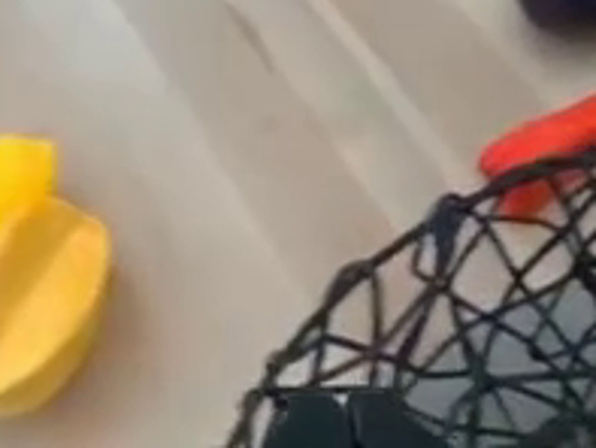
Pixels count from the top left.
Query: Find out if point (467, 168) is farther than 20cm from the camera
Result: Yes
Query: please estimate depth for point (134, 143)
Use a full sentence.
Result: Looking through the camera, point (134, 143) is about 49.0cm away.
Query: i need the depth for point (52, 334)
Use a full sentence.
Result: Point (52, 334) sits 38.9cm from the camera.
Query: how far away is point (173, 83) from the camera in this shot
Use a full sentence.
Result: In this image, the depth of point (173, 83) is roughly 50.7cm.
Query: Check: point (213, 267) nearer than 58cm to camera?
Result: Yes
